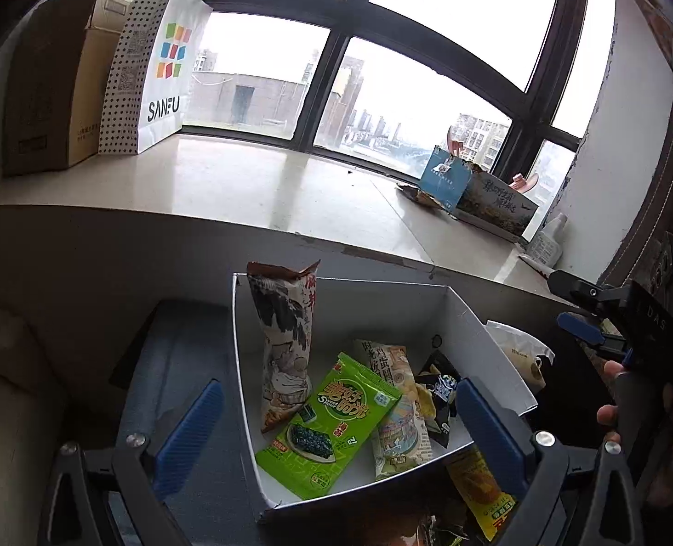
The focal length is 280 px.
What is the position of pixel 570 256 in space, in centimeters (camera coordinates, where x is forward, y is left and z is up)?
(61.0, -67.4, 6.6)

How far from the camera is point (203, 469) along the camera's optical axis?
0.640 feet

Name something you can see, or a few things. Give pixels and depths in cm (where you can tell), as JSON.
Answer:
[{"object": "yellow pack", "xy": [482, 489]}, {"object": "blue-grey lid", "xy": [184, 354], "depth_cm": 29.3}, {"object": "black chip pack", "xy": [441, 400], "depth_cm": 28.6}, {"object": "green seaweed pack", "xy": [331, 427], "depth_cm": 24.2}, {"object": "white open box", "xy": [480, 342], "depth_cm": 31.7}, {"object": "pale chip pack", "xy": [400, 420], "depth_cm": 25.3}]

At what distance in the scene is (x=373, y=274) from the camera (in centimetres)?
38.8

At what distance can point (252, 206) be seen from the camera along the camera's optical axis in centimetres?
36.9

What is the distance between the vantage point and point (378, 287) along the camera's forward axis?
329mm

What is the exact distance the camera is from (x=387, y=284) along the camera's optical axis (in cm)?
33.2

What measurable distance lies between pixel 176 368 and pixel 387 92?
885mm

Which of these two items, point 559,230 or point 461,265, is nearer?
point 461,265

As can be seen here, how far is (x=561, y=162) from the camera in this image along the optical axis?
692 mm

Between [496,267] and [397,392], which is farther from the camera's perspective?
[496,267]

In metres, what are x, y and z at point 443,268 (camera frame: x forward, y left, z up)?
(0.404, -0.160, 0.009)

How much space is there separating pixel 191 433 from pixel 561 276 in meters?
0.23

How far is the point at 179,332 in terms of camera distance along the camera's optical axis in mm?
316

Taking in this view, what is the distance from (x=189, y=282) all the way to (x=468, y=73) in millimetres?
963

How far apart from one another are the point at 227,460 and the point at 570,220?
961mm

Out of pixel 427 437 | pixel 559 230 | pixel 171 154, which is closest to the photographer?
pixel 427 437

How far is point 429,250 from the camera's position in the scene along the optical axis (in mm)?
439
